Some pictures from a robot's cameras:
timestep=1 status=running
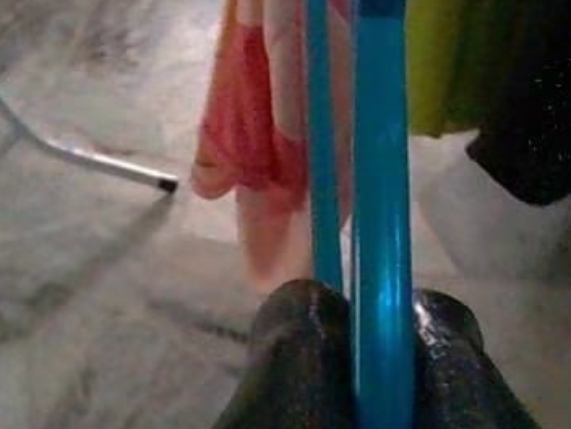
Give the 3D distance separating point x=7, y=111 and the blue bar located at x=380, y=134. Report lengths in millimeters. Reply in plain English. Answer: Measured point to point, point x=7, y=111 and the blue bar located at x=380, y=134 are 972mm apart.
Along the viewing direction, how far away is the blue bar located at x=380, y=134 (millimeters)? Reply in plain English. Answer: From the viewpoint of this photo, the blue bar located at x=380, y=134 is 78mm away.
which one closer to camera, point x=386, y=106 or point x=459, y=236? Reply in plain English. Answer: Of point x=386, y=106 and point x=459, y=236, the shallower in depth is point x=386, y=106.
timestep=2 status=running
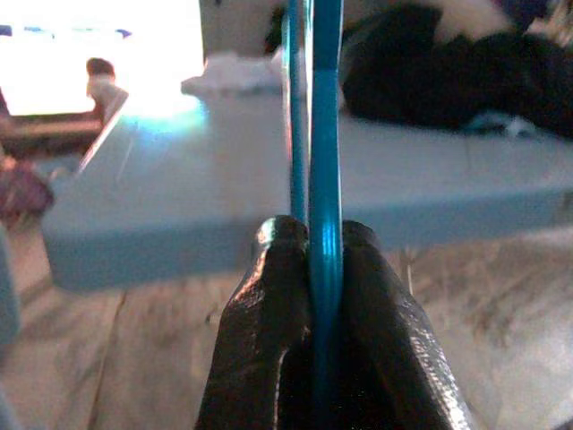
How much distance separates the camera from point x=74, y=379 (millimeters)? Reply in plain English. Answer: From where the picture was taken, point x=74, y=379 is about 922mm away.
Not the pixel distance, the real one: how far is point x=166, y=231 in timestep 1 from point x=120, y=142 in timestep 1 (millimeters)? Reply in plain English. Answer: Straight-line distance, point x=166, y=231 in timestep 1 to point x=120, y=142 in timestep 1: 232mm.
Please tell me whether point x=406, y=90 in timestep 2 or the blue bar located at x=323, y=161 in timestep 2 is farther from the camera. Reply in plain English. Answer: Of point x=406, y=90 in timestep 2 and the blue bar located at x=323, y=161 in timestep 2, the one sitting further away is point x=406, y=90 in timestep 2.
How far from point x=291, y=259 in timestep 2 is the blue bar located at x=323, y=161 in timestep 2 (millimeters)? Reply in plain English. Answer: The estimated distance from point x=291, y=259 in timestep 2 to the blue bar located at x=323, y=161 in timestep 2 is 21mm.
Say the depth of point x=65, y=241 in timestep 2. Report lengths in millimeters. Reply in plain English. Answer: Point x=65, y=241 in timestep 2 lies at roughly 200mm from the camera.
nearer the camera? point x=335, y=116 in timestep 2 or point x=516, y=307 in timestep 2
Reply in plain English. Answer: Checking point x=335, y=116 in timestep 2 against point x=516, y=307 in timestep 2, the one with less depth is point x=335, y=116 in timestep 2.
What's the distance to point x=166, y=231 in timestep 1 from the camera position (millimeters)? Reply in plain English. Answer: From the lens, point x=166, y=231 in timestep 1 is about 1014mm away.
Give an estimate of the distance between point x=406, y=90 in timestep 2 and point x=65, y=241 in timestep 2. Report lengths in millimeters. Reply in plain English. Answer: Point x=65, y=241 in timestep 2 lies at a distance from point x=406, y=90 in timestep 2 of about 386mm.
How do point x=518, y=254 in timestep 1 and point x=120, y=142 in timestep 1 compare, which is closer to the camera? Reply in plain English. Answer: Comparing point x=518, y=254 in timestep 1 with point x=120, y=142 in timestep 1, the nearer to the camera is point x=518, y=254 in timestep 1.
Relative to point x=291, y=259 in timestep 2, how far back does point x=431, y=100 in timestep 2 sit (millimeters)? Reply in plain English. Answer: Compared with point x=291, y=259 in timestep 2, point x=431, y=100 in timestep 2 is farther from the lens by 351mm.
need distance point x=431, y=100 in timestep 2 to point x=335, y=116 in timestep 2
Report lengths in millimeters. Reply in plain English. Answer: From point x=431, y=100 in timestep 2 to point x=335, y=116 in timestep 2 it is 394mm.
